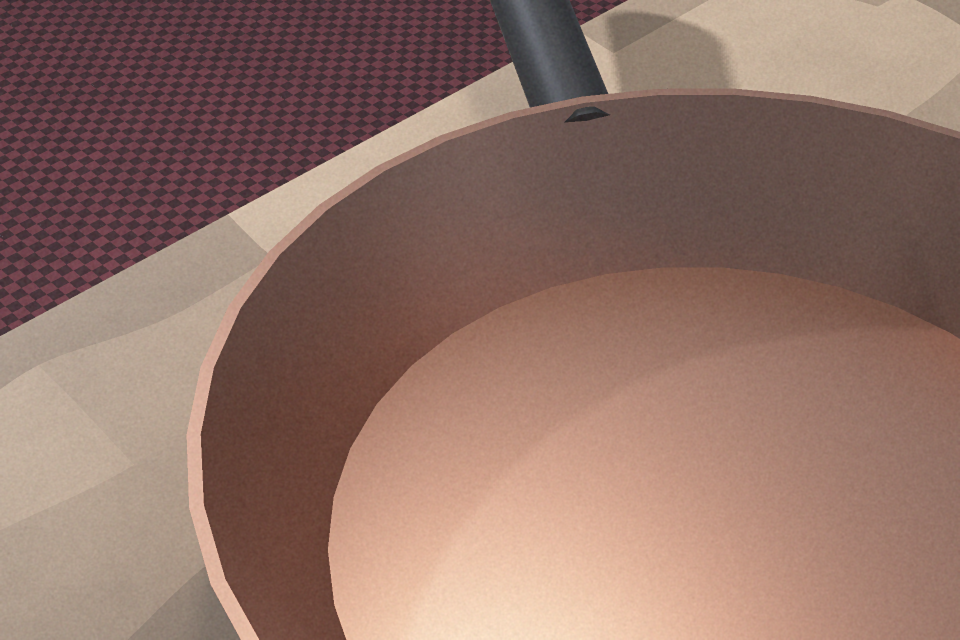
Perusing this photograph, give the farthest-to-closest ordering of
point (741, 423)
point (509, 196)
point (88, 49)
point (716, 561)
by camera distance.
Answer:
point (88, 49), point (509, 196), point (741, 423), point (716, 561)

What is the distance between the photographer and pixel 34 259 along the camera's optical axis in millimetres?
1527

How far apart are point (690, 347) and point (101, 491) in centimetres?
15.4

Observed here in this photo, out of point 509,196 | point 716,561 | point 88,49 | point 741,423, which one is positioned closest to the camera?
point 716,561

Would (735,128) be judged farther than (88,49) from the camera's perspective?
No

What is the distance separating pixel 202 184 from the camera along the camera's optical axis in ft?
5.280

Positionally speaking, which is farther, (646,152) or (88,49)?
(88,49)

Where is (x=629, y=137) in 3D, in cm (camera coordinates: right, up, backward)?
(4.1, 5.0, -43.7)

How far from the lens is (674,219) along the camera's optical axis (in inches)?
17.44

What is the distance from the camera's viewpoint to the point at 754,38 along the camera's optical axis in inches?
21.20

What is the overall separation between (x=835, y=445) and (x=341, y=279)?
129 mm

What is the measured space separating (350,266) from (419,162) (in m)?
0.035

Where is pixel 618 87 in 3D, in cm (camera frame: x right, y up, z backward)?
(4.5, 7.5, -51.8)

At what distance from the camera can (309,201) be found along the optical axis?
47.7 cm

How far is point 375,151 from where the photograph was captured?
49.5cm

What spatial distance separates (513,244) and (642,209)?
38 millimetres

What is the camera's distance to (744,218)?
44.2 centimetres

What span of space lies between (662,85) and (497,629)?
0.737 feet

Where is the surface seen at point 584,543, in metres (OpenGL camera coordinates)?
(0.024, -0.052, -0.373)

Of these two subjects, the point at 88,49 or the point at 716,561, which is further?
the point at 88,49

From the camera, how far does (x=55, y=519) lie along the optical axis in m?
0.386

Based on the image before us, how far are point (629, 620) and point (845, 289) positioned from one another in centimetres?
12.9

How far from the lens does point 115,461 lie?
0.400m
